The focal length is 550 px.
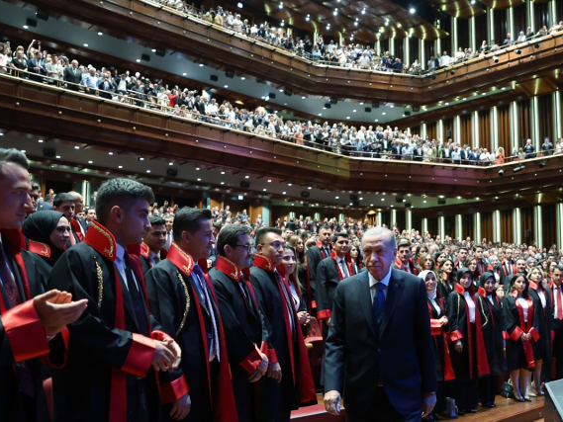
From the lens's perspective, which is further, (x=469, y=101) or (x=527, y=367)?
(x=469, y=101)

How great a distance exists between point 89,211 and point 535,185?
12921mm

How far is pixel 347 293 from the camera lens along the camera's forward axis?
2361 millimetres

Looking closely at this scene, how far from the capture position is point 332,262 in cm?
467

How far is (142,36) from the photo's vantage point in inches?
484

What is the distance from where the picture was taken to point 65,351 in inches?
58.4

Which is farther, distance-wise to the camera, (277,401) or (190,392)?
(277,401)

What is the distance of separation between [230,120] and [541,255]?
7712 mm

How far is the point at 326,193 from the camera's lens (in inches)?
652

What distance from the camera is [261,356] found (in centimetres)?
237

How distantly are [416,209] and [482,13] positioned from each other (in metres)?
7.01

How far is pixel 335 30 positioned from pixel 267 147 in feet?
26.6

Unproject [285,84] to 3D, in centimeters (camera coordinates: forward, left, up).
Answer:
(1536, -11, 355)

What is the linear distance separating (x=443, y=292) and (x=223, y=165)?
8.16 m

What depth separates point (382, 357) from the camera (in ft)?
7.20

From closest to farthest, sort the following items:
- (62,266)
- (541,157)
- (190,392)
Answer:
(62,266) < (190,392) < (541,157)

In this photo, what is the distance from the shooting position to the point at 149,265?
2.78 metres

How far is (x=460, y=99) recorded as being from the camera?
57.1 ft

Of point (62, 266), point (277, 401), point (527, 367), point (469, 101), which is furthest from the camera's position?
point (469, 101)

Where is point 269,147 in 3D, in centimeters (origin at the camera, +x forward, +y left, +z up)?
(1298, 28, 150)

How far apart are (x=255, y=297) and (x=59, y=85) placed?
27.2ft

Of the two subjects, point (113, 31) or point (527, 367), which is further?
point (113, 31)

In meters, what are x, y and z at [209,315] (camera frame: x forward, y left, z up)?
(2.19, 0.29, -0.42)
